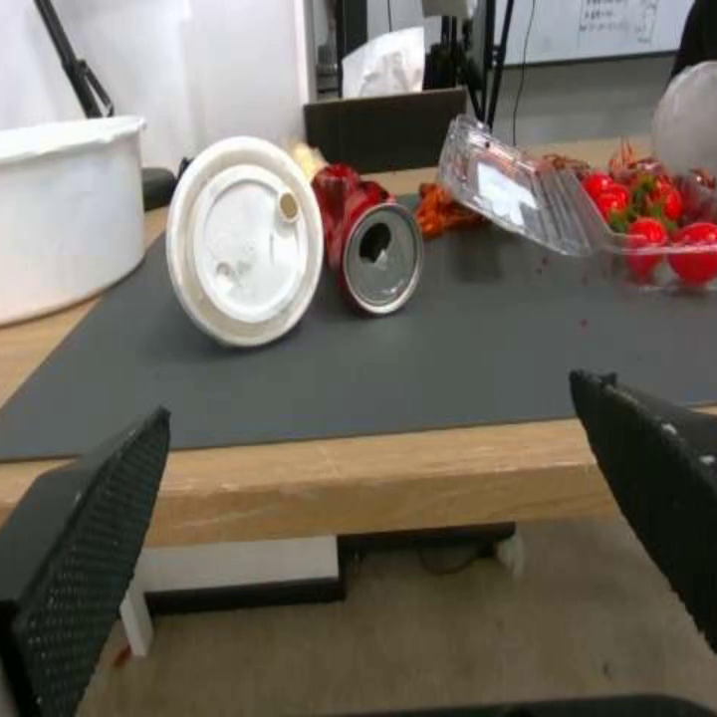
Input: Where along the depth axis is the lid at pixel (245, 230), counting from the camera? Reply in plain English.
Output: From the viewpoint of this photo, the lid at pixel (245, 230) is 26.6 centimetres away.
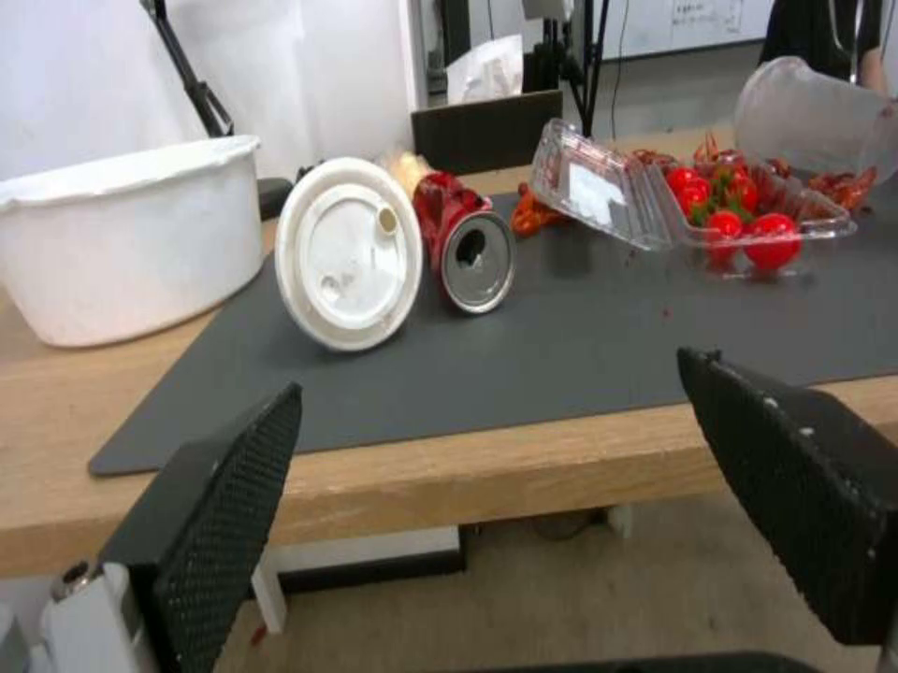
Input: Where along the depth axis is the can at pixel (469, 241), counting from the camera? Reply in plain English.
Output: From the viewpoint of this photo, the can at pixel (469, 241) is 30.4 centimetres away.
